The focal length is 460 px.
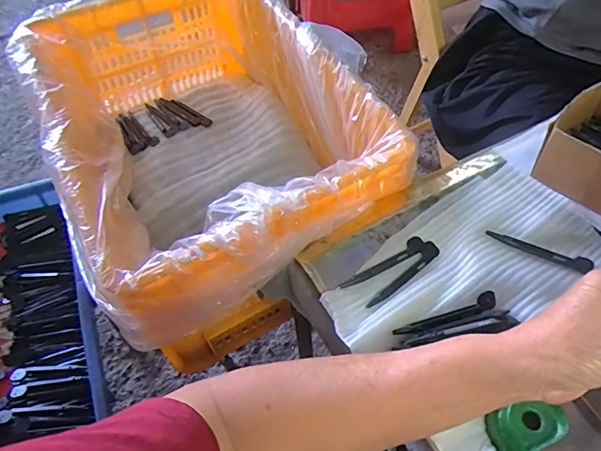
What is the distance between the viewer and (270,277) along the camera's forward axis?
45.2 cm

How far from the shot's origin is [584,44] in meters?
0.706

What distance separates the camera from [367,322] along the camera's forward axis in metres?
0.394

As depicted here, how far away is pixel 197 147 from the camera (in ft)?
2.370

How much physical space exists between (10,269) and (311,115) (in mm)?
479

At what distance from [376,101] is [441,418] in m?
0.348

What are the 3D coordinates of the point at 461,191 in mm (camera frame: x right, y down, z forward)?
(172, -36, 489)

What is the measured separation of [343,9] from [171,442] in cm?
134.0

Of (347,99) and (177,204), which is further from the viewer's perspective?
(177,204)

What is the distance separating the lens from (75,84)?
2.117 feet

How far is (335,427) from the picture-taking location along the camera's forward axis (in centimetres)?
27.9

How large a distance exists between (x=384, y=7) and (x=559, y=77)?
0.819 m

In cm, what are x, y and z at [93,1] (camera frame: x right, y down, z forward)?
(-27.9, -30.2, 61.6)

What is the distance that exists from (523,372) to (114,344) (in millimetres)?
848

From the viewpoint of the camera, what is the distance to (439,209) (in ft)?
1.564

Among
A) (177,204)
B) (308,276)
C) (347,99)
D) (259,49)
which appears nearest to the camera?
(308,276)

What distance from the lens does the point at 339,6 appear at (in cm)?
133.6

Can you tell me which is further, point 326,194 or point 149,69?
point 149,69

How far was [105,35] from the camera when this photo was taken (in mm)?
649

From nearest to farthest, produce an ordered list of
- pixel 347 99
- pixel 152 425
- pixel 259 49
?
1. pixel 152 425
2. pixel 347 99
3. pixel 259 49

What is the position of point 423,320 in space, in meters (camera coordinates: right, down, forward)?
(0.108, 0.083, 0.401)

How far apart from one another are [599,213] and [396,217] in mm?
197

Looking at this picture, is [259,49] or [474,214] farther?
[259,49]
